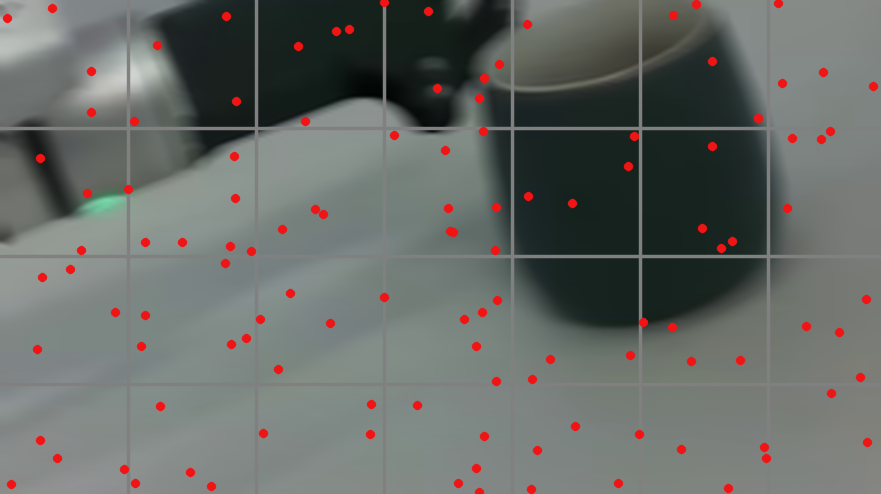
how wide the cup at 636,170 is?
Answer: Approximately 89mm
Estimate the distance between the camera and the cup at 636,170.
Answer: Approximately 506mm
